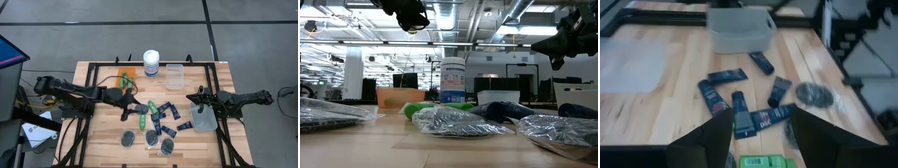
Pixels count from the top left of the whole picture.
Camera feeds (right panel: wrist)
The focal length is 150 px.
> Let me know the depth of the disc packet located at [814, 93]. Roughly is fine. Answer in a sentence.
Seen from the camera, the disc packet located at [814, 93] lies at a depth of 38 cm.
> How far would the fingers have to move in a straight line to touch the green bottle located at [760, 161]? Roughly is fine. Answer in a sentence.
The green bottle located at [760, 161] sits 19 cm from the gripper's fingertips.
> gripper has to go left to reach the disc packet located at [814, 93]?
Nope.
